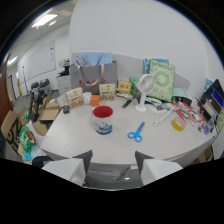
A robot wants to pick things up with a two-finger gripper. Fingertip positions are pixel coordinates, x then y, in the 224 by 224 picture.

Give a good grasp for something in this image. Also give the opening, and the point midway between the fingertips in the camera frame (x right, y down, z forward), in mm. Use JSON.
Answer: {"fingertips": [[92, 118], [114, 116]], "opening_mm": 90, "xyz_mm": [-36, 19, 351]}

